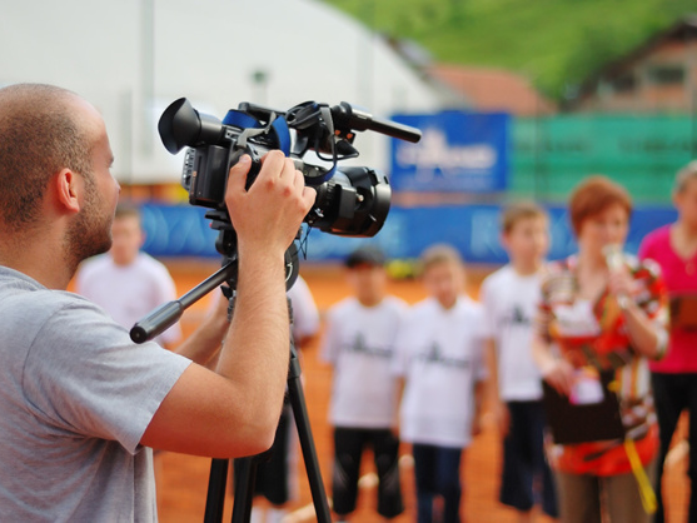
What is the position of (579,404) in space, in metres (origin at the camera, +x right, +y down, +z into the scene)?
(1.02, 0.63, 3.59)

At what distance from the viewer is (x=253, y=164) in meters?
1.80

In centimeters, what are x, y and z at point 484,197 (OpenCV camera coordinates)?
(327, -155, 1962)

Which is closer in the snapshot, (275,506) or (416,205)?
(275,506)

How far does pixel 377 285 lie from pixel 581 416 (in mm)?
2031

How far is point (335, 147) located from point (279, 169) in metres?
0.36

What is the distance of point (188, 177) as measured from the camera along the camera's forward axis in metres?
1.89

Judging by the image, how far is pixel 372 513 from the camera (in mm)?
5729

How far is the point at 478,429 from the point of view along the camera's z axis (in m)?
5.05

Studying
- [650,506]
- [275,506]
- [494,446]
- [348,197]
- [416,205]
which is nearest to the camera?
[348,197]

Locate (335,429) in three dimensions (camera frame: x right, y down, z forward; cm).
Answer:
(-8, 106, 518)

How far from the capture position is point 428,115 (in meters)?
19.4

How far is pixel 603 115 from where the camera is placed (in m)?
21.2

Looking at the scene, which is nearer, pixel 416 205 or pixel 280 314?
pixel 280 314

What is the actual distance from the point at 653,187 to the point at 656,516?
17622mm

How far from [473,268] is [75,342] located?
17450mm

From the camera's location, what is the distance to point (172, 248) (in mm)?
19694

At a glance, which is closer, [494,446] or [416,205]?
[494,446]

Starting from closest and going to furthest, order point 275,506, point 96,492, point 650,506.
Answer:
point 96,492
point 650,506
point 275,506

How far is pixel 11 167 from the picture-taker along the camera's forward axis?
64.9 inches

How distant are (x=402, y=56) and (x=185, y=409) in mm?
49294

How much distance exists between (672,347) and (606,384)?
4.41 ft

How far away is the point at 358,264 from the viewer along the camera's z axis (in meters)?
5.38
